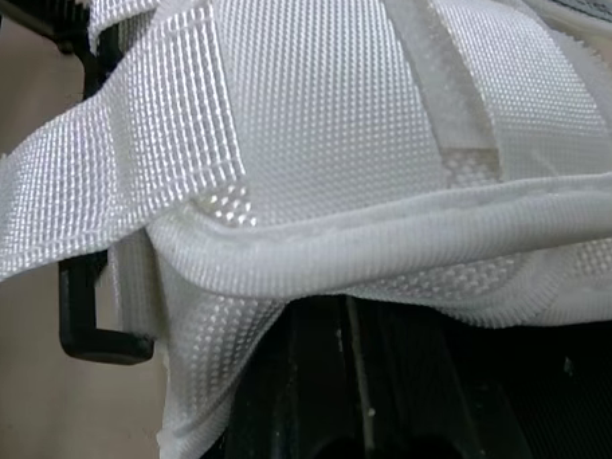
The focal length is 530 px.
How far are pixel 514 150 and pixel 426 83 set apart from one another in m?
0.014

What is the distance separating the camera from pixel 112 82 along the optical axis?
0.252 feet

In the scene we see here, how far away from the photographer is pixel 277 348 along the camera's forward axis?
63 mm

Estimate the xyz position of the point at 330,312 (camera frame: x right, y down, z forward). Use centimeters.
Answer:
(0.3, 1.0, 6.4)

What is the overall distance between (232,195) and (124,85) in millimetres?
26

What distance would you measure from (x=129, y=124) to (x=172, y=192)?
1.4cm

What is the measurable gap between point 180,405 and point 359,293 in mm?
36

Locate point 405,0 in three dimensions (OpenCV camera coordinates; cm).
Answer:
(1.4, -3.3, 7.5)

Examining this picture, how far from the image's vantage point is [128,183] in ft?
0.224

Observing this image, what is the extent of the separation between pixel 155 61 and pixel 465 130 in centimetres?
4.2

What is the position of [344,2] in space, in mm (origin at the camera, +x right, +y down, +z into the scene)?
(5, -31, 72)

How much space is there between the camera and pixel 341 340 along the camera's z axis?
62 millimetres

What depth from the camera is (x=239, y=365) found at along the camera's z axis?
70 mm

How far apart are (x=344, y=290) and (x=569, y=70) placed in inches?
1.98

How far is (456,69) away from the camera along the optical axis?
0.070 meters

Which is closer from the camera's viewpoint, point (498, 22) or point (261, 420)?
point (261, 420)

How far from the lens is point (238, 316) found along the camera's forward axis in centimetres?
6.5

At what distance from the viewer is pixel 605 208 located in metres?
0.067

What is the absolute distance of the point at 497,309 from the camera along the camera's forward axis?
0.223 ft
